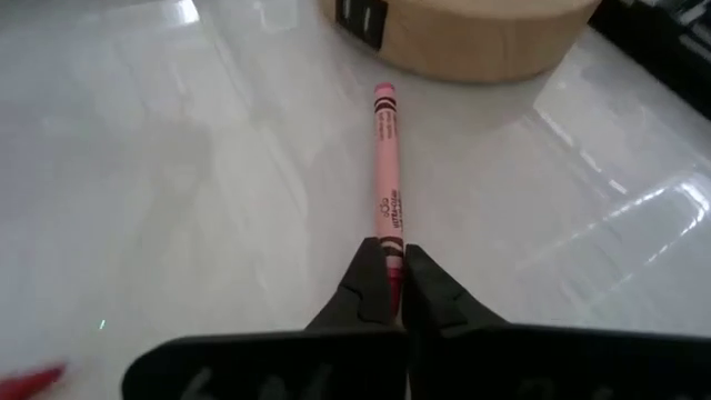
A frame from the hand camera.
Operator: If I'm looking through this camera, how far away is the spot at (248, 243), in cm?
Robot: about 10.3 cm
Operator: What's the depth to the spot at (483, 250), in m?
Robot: about 0.114 m
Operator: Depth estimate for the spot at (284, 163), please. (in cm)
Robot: about 11.8 cm
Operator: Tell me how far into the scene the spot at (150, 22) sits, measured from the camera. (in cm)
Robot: about 15.5 cm
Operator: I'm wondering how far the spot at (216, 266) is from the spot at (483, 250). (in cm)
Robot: about 8.1 cm
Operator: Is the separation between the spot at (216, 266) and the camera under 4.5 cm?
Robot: no
